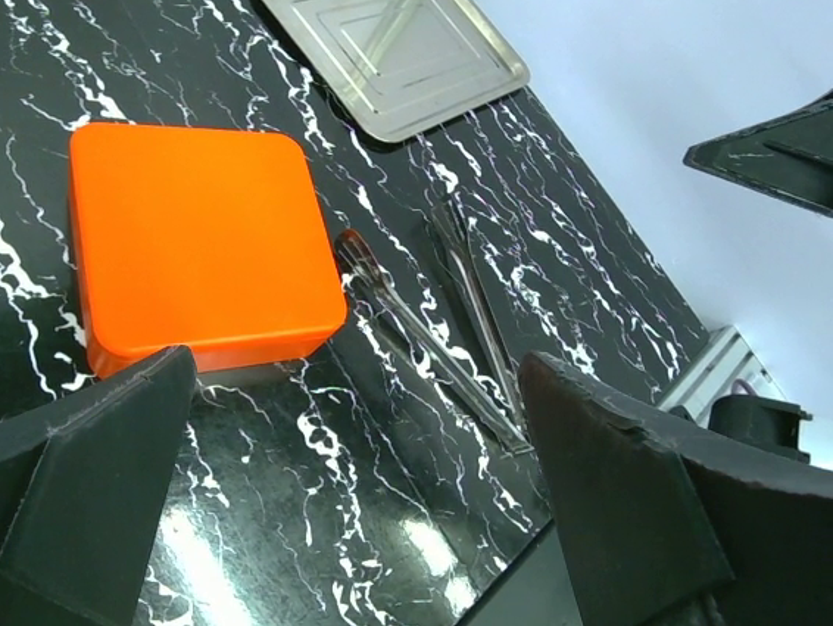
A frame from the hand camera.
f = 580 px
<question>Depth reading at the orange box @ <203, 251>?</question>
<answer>Approximately 41.2 cm.</answer>
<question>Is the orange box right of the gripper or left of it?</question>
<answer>Left.</answer>
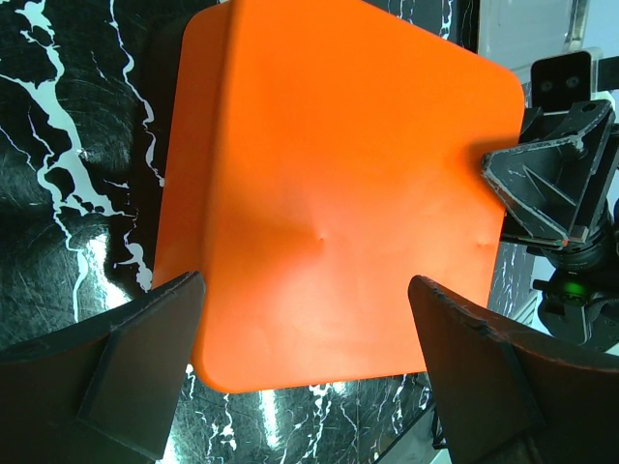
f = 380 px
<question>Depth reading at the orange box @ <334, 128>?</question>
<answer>Approximately 17.0 cm.</answer>
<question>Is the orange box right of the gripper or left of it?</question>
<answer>Right.</answer>
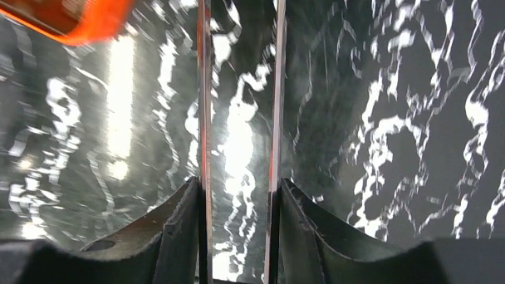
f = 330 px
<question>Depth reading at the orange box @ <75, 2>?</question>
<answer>Approximately 26.8 cm.</answer>
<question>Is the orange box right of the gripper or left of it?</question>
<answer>Left.</answer>
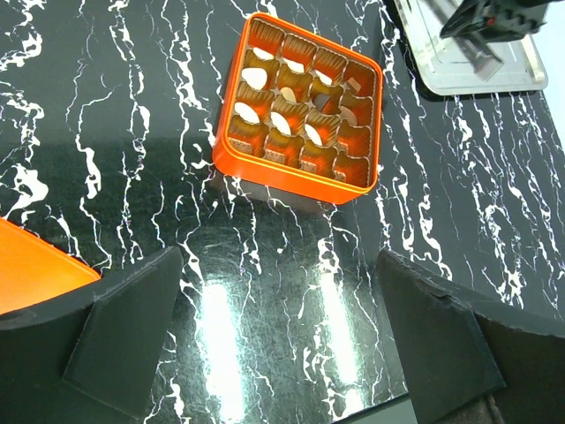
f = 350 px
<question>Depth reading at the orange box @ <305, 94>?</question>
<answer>Approximately 43.4 cm.</answer>
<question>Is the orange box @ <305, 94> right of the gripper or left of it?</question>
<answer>Right.</answer>
